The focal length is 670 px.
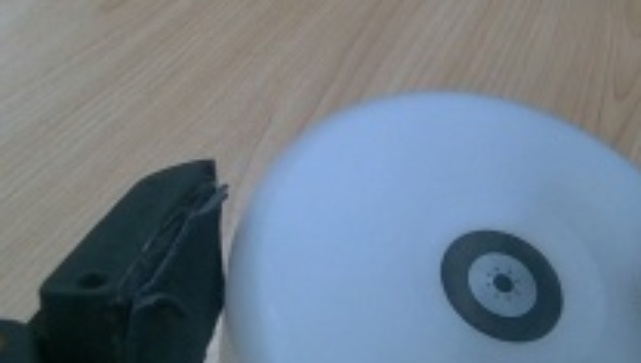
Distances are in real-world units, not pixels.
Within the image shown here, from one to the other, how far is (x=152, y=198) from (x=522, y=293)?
2.00 inches

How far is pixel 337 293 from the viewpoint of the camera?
0.288ft

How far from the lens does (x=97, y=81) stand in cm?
27.2

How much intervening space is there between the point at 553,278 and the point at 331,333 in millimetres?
33

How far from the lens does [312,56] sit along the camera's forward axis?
0.30m

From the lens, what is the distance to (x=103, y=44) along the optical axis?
28.5 cm

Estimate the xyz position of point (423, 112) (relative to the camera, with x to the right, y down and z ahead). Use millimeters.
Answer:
(18, -12, 115)

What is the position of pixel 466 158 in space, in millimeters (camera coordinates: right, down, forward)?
(24, -4, 107)

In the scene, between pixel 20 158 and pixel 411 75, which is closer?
pixel 20 158

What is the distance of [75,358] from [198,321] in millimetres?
22

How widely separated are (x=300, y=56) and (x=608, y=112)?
0.494 feet

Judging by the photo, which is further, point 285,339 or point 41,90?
point 41,90

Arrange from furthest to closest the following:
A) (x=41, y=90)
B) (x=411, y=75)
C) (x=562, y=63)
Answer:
(x=562, y=63) > (x=411, y=75) > (x=41, y=90)

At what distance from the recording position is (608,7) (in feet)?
1.22

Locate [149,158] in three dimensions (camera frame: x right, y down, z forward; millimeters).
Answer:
(-63, -9, 253)

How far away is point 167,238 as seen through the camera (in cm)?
8.1

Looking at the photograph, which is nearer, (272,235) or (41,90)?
(272,235)

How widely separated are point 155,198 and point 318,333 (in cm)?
2.7

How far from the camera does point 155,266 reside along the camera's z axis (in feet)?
0.25

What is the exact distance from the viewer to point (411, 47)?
0.32 meters

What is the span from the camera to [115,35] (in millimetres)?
290

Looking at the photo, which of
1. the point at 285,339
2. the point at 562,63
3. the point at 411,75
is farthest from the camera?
the point at 562,63

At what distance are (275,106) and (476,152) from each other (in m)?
0.18
